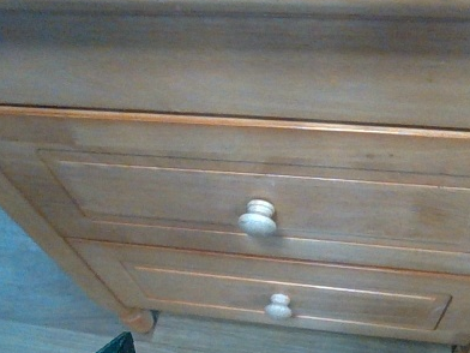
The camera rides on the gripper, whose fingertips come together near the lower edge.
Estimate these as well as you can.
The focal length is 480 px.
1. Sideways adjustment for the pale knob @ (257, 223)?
left: 2.5 centimeters
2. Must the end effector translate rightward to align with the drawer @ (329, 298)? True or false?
true
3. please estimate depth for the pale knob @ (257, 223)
30.6 centimeters
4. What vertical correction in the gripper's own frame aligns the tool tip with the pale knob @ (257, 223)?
down: 7.5 centimeters
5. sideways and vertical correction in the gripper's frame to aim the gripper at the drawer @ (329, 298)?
right: 3.2 centimeters, down: 19.1 centimeters
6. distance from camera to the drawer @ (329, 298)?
42.9 centimeters
